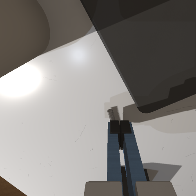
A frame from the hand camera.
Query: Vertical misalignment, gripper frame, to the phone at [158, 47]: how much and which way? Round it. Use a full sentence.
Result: Relative to where the jaws point in the wrist view, the phone at [158, 47] is 8 cm up.
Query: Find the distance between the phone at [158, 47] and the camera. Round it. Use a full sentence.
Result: The depth of the phone at [158, 47] is 9 cm.
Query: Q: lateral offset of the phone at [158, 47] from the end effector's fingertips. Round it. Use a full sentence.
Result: Seen from the wrist camera, the phone at [158, 47] is offset from the fingertips by 3 cm to the right.
